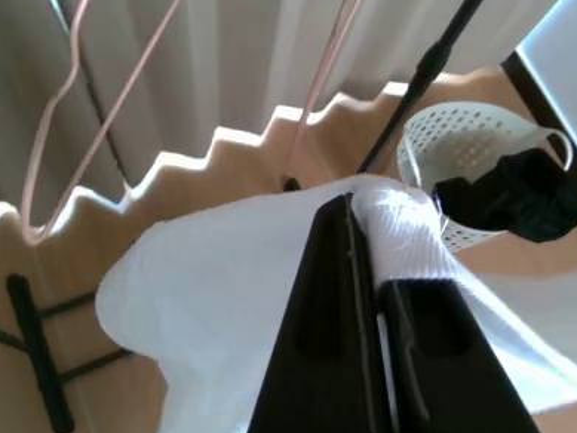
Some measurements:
1. What's the camera's distance to point 134,134, in feet? Roughly is fine. Number only.
4
2. What's the camera's distance to point 28,371, in feet? Roughly is fine. Number only.
4
3. What's the camera's distance to point 172,114, in feet? Roughly is fine. Number only.
4
4. What's the camera's distance to point 454,175, in feet? Roughly is fine. Number only.
5
5. What's the camera's distance to point 456,54, in feet? Roughly is fine. Number only.
5
6. What's the camera's distance to point 235,175, in feet? Roughly is fine. Number only.
5
7. From the camera, how far is point 42,338, in feet? Roughly is fine. Number only.
4
